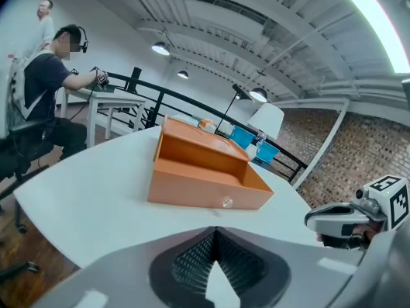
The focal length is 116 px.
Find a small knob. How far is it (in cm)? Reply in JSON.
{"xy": [227, 202], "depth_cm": 18.7}
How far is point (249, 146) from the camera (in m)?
0.657
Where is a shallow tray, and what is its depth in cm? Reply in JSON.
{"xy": [223, 174], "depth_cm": 31.4}
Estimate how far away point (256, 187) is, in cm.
27.6
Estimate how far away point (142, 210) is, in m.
0.132
